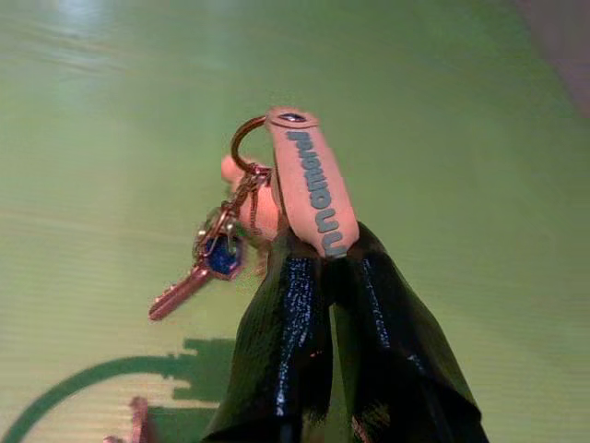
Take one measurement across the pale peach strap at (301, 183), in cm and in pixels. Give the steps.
Actual size ~ 1.6 cm
Edges: (281, 190), (338, 171)
Size in pixels = sqrt((338 - 281)**2 + (190 - 171)**2) = 60 px
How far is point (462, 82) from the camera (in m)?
0.331
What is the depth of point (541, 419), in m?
0.158
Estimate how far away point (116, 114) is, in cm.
20.3
